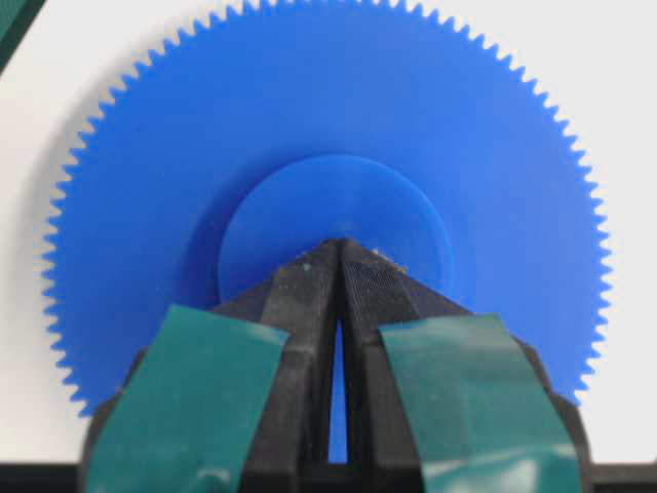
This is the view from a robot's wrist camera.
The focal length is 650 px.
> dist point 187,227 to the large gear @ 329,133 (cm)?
~4.2 cm.
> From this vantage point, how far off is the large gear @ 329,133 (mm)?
~159 mm.
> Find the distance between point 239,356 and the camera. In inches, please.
~3.1 in.
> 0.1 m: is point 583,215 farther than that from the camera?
Yep.
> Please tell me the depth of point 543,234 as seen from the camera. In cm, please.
~16.0 cm.
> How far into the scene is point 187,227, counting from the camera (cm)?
~15.9 cm.
